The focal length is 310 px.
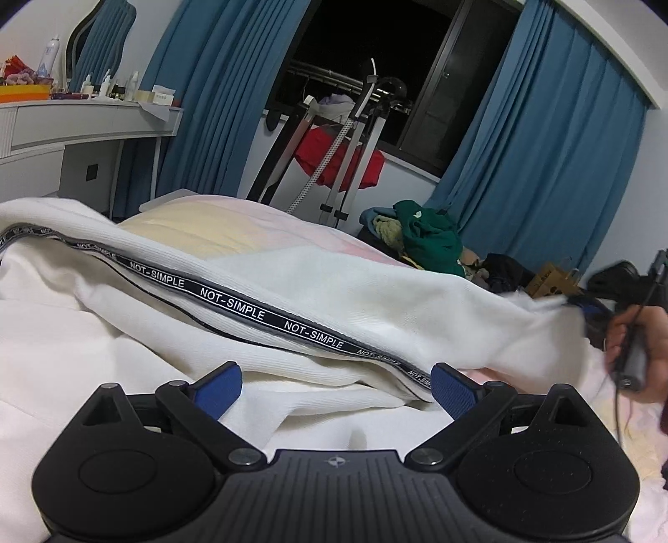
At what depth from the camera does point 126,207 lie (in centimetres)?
167.2

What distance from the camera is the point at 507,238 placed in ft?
5.789

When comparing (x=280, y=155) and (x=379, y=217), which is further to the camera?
(x=379, y=217)

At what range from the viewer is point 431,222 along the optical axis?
147.6cm

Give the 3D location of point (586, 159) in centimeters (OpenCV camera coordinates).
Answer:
(169.7, -87.6, 144.1)

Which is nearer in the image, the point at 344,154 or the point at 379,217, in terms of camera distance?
the point at 344,154

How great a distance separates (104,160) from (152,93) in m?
0.527

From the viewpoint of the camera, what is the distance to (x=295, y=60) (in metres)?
1.663

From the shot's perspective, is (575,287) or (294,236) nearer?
(294,236)

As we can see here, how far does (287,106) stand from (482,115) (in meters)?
1.134

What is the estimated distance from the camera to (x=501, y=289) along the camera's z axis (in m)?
1.377

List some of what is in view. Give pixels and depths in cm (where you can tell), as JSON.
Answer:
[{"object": "cardboard box", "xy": [551, 283], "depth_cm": 162.0}, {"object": "bed", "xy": [200, 228], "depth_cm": 41.4}, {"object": "white dresser", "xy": [63, 129]}, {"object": "white ribbed garment", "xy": [342, 292]}, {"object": "red garment", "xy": [337, 159]}]

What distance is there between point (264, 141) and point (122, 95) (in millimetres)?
893

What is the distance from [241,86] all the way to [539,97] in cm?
178.0

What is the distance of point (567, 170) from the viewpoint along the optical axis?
4.932 ft

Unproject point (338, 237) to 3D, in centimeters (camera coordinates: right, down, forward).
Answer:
(0.5, -9.5, 57.7)

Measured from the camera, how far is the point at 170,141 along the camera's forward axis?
4.985ft

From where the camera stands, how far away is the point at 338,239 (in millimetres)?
572
